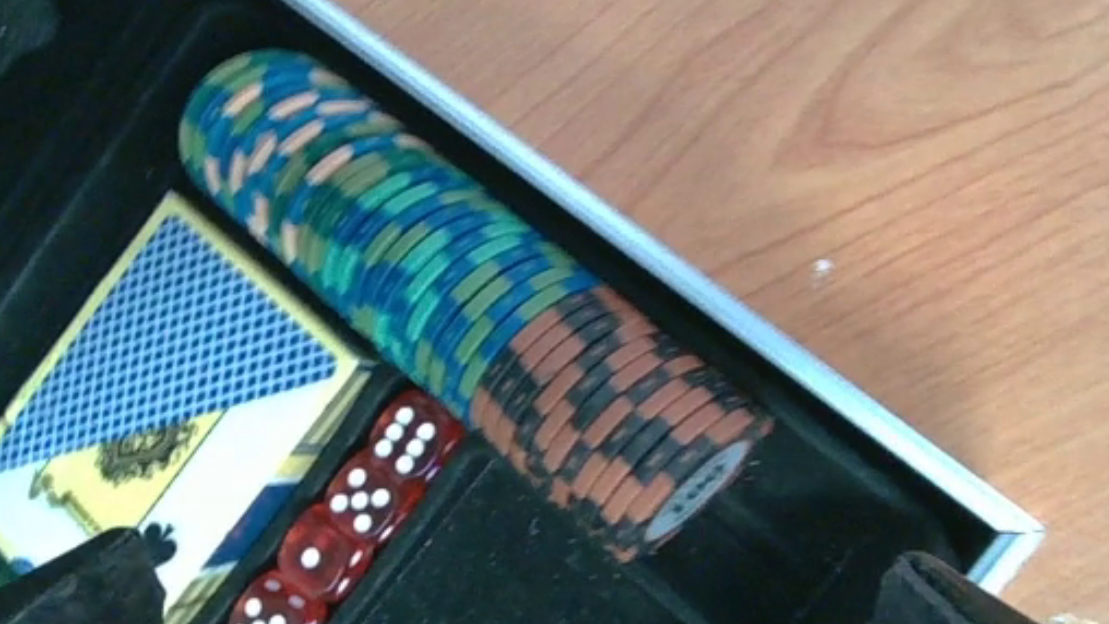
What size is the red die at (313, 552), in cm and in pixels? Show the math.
Real size ≈ 1.9 cm
Edges: (289, 533), (355, 586)
Apparent size = √((355 - 289)² + (586 - 533)²) = 85 px
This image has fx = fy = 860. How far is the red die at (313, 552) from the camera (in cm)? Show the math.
Depth = focal length × real size / apparent size = 860 × 1.9 / 85 = 19.2 cm
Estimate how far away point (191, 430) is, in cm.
18.9
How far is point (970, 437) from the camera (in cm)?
17.6
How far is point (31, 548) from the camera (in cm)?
19.5
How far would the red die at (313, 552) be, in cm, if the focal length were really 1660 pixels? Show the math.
Depth = focal length × real size / apparent size = 1660 × 1.9 / 85 = 37.1 cm
